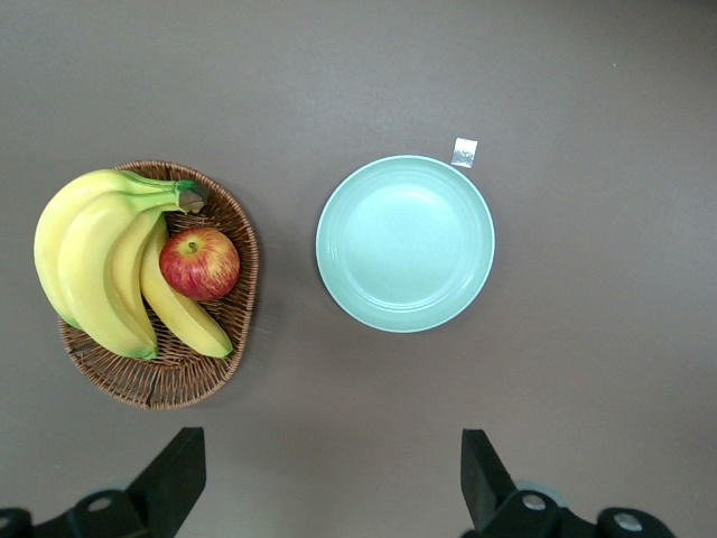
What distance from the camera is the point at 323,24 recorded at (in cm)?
45.0

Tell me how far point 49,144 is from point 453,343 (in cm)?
50.7

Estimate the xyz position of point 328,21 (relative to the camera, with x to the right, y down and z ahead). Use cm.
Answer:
(-3.5, -26.3, 45.0)

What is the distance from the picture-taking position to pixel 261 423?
21.51 inches

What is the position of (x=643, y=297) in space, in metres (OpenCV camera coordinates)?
(0.347, 0.029, 0.530)

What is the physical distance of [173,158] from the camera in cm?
47.2

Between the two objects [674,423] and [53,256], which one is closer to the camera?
[53,256]

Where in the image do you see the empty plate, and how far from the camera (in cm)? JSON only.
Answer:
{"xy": [406, 242], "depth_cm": 49.9}

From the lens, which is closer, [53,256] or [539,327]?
[53,256]

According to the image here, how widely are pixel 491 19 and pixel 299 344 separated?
0.419 meters

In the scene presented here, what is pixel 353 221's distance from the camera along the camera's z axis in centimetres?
48.9

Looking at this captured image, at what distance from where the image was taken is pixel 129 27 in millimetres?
444

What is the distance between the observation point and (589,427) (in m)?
0.567

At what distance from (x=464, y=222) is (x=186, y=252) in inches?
11.78

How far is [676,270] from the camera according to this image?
52.5 cm

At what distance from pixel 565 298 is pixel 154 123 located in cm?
51.2

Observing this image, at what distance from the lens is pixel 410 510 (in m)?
0.585

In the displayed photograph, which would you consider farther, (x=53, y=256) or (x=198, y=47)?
(x=198, y=47)
